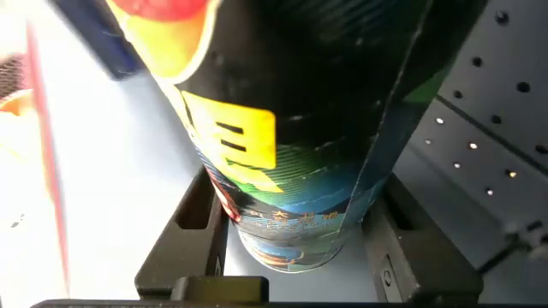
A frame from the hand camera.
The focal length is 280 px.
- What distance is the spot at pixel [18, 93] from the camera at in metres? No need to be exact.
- 0.37 m
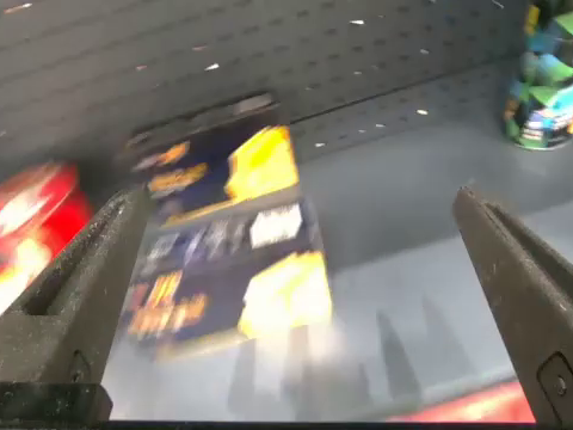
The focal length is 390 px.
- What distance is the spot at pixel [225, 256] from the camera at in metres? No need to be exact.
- 0.25 m
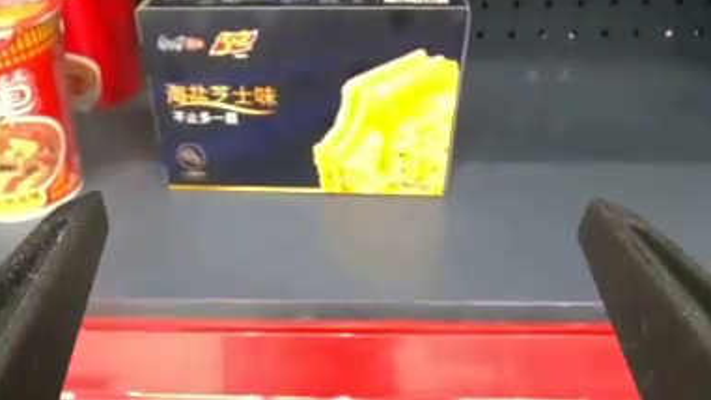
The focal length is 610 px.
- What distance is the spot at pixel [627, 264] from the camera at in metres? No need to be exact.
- 0.11 m
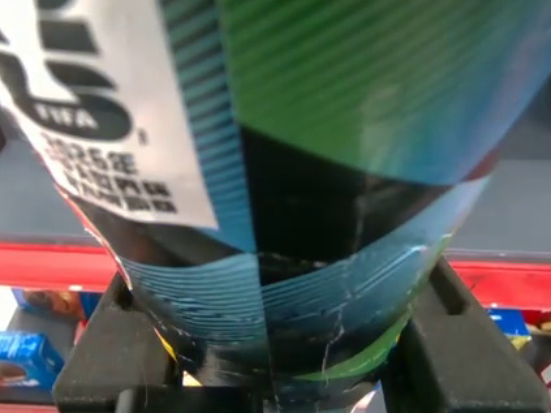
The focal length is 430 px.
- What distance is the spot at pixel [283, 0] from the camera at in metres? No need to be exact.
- 0.03 m
